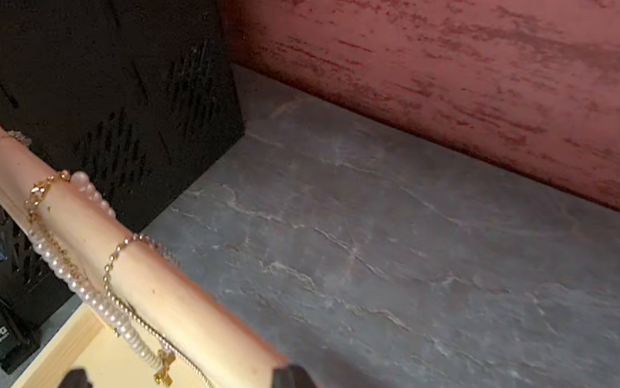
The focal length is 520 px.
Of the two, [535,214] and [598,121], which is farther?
[535,214]

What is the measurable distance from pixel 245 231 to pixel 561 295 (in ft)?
0.749

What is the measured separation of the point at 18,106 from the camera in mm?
278

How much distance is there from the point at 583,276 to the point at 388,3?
228mm

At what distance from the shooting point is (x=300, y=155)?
0.496 metres

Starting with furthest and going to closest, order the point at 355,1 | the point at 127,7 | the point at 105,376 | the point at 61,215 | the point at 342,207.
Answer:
the point at 342,207 > the point at 355,1 > the point at 105,376 > the point at 127,7 > the point at 61,215

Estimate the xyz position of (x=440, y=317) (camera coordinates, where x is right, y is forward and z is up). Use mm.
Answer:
(86, 424, -78)

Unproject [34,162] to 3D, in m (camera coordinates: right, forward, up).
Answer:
(-0.113, 0.195, 0.011)

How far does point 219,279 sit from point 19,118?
0.211 meters

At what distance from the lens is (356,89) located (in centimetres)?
52.0

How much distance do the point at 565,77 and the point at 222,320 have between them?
33.0 cm

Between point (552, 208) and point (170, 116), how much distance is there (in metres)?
0.304

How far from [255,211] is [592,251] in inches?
9.75

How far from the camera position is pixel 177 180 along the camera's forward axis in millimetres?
460

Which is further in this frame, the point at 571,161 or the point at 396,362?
the point at 571,161

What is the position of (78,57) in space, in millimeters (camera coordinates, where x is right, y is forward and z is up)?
(-145, 297, 79)

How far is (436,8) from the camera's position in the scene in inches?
15.93

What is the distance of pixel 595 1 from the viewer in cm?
34.9

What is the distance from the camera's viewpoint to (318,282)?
437mm

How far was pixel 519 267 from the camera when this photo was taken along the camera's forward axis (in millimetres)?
442

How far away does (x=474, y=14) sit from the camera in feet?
1.292

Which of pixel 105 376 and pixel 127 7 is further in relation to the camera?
pixel 105 376

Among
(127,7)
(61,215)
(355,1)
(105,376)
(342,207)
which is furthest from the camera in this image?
(342,207)
